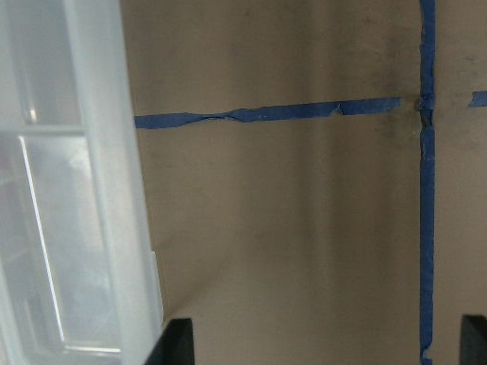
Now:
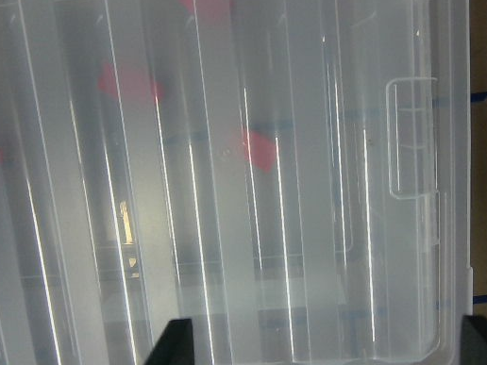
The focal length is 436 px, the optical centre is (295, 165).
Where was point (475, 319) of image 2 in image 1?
on the gripper
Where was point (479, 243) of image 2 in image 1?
[325, 323]
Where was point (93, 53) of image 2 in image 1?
out of view
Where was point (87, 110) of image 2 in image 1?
out of view
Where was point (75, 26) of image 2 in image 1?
out of view
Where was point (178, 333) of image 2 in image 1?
on the gripper
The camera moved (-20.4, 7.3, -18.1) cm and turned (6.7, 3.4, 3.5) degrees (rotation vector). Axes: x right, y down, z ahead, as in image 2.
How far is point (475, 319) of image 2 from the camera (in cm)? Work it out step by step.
Match in image 1: it moves with the camera, so can't triangulate
Depth ≈ 13.9 cm
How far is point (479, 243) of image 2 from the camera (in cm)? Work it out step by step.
Match in image 1: (325, 323)
Lens distortion: small
Corrected for the turn = (325, 323) rotated by (-6.7, -3.4, -3.5) degrees = (312, 381)
Parallax in x = 312 − 479 = -167 px
Pixels from centre = 312 − 295 = 17 px
Depth = (focal length × move right − pixels from centre × move ahead) ÷ parallax = (436 × (-20.4) − 17 × (-18.1)) ÷ (-167) = (-8894.4 − (-307.7)) ÷ (-167) = -8586.7 ÷ (-167) = 51.4 cm
